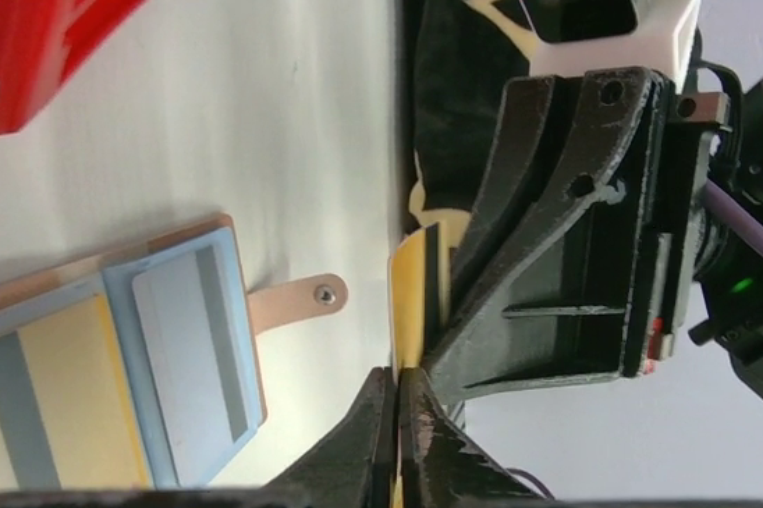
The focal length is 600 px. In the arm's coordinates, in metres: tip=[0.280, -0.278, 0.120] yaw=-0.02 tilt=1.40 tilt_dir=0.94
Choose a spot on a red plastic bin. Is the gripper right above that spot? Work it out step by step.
Red plastic bin: at (25, 18)
Spot straight below the gripper: (69, 375)
Error right in the picture ≈ -0.057 m
Error up in the picture ≈ 0.072 m
Picture right, in the arm's axes = (cos(yaw), sin(yaw)) = (cos(-0.02), sin(-0.02)) = (1.000, -0.020)
Picture up, in the arm's axes = (-sin(yaw), cos(yaw)) = (0.020, 1.000)
Move = error right × picture right + error up × picture up = -0.057 × (1.000, -0.020) + 0.072 × (0.020, 1.000) = (-0.056, 0.073) m
Goal = tip + move = (0.280, -0.278) + (-0.056, 0.073) = (0.224, -0.205) m
Length of the move = √((-0.056)² + 0.073²) = 0.092 m
Lined up (within 0.02 m)? 0.092 ≥ 0.02, so no
